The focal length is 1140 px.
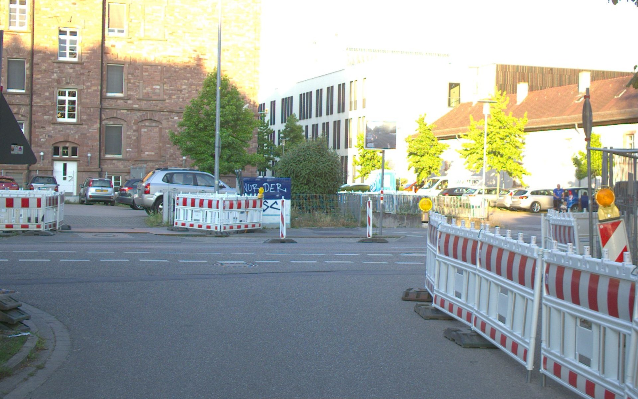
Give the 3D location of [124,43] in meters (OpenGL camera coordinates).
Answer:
(-12.12, 9.53, -71.80)

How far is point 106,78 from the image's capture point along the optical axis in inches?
2791

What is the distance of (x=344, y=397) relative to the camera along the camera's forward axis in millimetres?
8678

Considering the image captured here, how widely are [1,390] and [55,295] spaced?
6706mm

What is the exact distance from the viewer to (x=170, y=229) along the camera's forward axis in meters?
35.9

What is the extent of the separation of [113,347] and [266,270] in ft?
28.0

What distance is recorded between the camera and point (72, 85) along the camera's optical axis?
7031 cm

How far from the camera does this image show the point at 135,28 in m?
72.1

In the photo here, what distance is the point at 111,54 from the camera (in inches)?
2797

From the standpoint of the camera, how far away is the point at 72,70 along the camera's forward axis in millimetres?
70262

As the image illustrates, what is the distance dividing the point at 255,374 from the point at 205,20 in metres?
65.2

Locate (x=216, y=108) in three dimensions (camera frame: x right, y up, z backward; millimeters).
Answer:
(-6506, 5566, -73563)

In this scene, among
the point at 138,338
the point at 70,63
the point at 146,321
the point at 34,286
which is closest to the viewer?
the point at 138,338

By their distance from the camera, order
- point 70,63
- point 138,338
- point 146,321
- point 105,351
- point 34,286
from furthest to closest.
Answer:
point 70,63
point 34,286
point 146,321
point 138,338
point 105,351

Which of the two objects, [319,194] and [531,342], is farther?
[319,194]

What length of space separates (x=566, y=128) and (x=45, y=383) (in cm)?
6959

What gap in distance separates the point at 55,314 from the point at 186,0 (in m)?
61.1

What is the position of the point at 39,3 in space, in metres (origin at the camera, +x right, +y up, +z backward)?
(-17.15, 11.77, -70.42)

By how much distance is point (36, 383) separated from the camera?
928cm

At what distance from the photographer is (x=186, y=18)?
72.9 metres

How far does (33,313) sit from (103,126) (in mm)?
58400

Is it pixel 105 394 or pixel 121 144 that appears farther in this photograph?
pixel 121 144

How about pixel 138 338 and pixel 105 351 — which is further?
pixel 138 338
